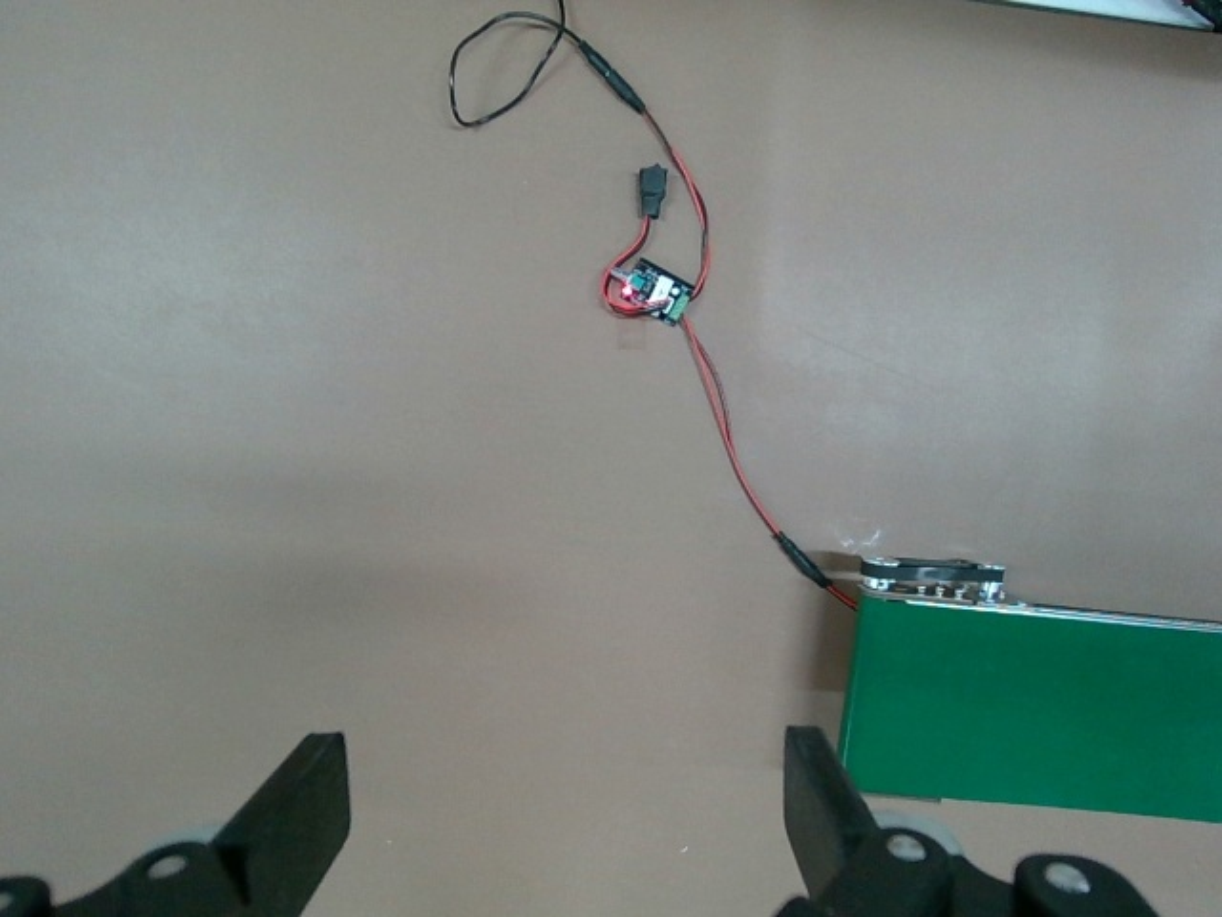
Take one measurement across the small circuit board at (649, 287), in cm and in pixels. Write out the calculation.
Real size ≈ 5.0 cm
Opposite edges: (628, 275), (685, 307)
Size in pixels = √((685 - 628)² + (307 - 275)²) = 65 px
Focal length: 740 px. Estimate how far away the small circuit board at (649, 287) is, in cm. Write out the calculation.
Distance from the camera = focal length × real size / size in pixels = 740 × 5.0 / 65 = 56.9 cm
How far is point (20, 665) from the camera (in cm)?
59.7
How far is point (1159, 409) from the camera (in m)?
0.602
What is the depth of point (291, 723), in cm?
60.9
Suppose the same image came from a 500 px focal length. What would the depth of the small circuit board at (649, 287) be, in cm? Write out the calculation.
Distance from the camera = focal length × real size / size in pixels = 500 × 5.0 / 65 = 38.5 cm
